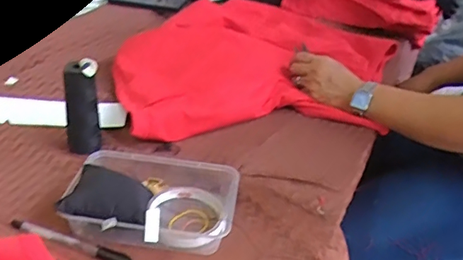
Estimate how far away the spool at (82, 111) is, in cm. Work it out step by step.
Edges: (80, 59), (84, 154)
Real size ~ 11.6 cm
Size in pixels = sqrt((84 - 80)**2 + (154 - 59)**2) = 95 px
Focal length ~ 490 px
Distance from the camera = focal length * real size / size in pixels = 490 * 11.6 / 95 = 59.8 cm
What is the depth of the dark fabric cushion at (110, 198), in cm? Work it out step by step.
Edges: (56, 203), (144, 219)
Real size ~ 9.2 cm
Size in pixels = sqrt((144 - 56)**2 + (219 - 203)**2) = 89 px
Distance from the camera = focal length * real size / size in pixels = 490 * 9.2 / 89 = 50.7 cm
